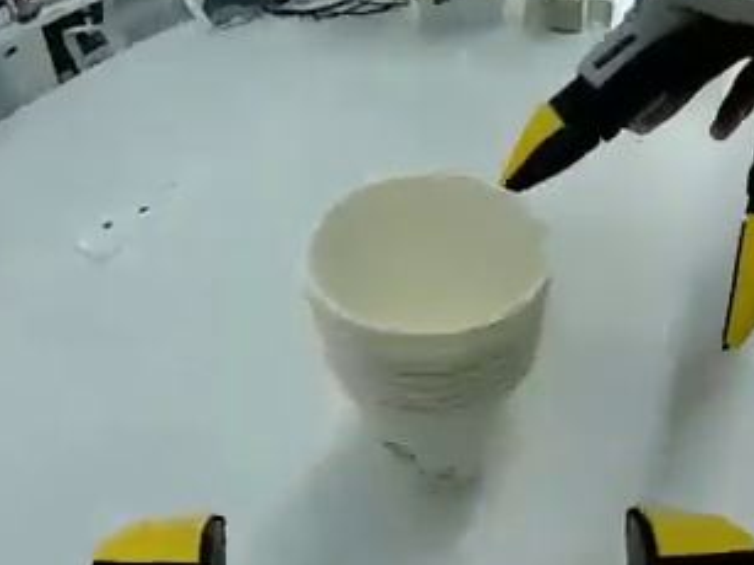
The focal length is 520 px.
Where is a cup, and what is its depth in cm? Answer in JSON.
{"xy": [426, 291], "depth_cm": 17.7}
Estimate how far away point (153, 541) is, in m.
0.09
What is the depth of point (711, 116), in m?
0.48
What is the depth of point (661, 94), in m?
0.22
